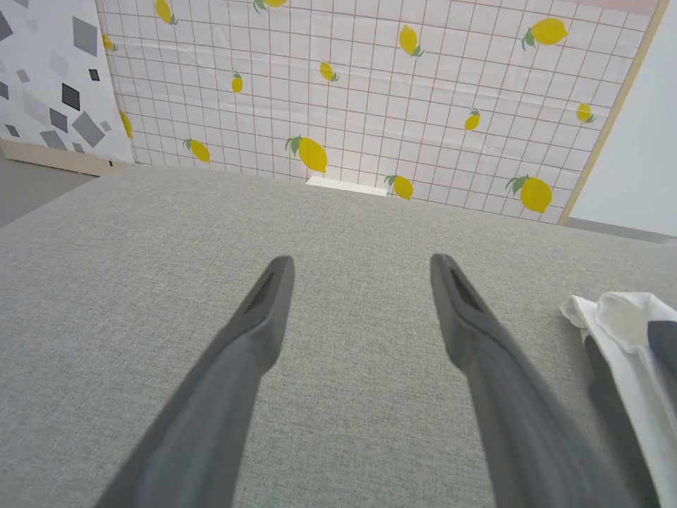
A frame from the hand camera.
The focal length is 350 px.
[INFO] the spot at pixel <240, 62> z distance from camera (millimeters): 819
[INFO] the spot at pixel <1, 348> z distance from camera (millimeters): 217
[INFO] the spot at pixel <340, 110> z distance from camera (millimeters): 830
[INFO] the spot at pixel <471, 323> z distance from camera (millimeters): 80
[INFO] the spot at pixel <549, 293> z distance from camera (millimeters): 289
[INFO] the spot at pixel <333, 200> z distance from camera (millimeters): 403
